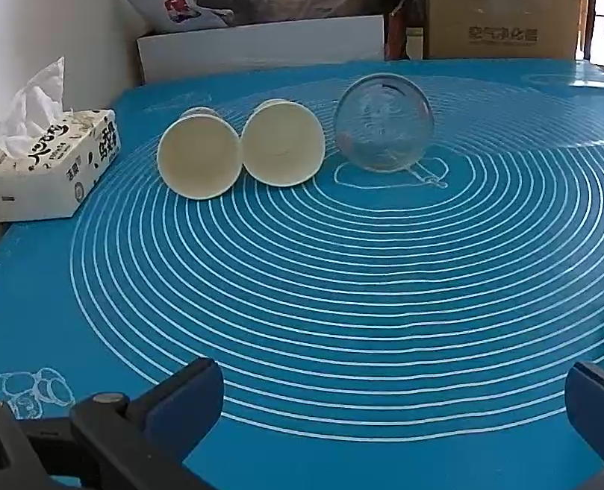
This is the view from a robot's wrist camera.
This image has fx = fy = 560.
the point at (x=119, y=245) distance to camera (millimetres):
394
depth to the tissue box (millimetres):
413
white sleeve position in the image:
not in this picture
blue mat position in the image:
(x=397, y=284)
